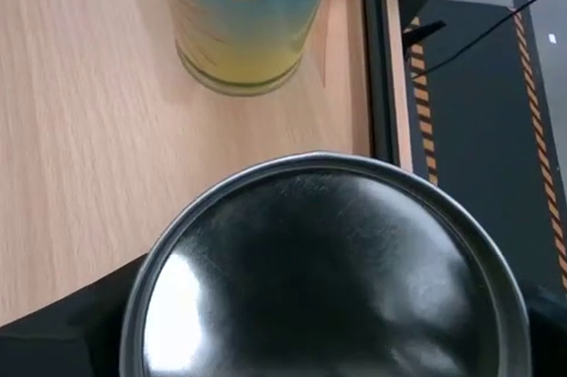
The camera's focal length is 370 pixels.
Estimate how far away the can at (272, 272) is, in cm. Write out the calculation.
Actual span ≈ 7.2 cm
Edge pixels: (139, 272), (510, 272)
Span in the image = 510 − 139 = 371 px
Distance from the camera = focal length × actual span ÷ span in the image = 370 × 7.2 ÷ 371 = 7.2 cm
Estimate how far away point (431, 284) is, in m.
0.074
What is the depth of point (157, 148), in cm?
18.3
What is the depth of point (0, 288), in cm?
15.9
